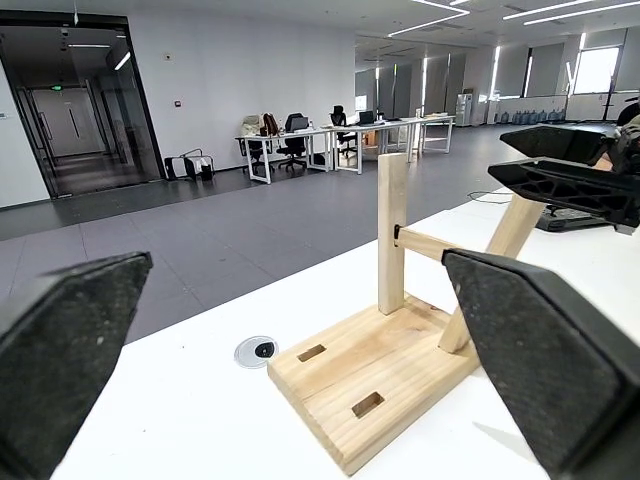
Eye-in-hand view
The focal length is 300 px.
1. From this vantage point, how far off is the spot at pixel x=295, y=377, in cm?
33.6 cm
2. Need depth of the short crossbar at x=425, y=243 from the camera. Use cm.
32.6 cm
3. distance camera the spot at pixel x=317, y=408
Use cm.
30.0 cm
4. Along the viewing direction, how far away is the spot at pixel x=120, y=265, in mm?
81 mm
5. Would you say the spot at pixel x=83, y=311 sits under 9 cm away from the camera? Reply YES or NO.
YES
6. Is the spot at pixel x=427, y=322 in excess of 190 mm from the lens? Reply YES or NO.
YES
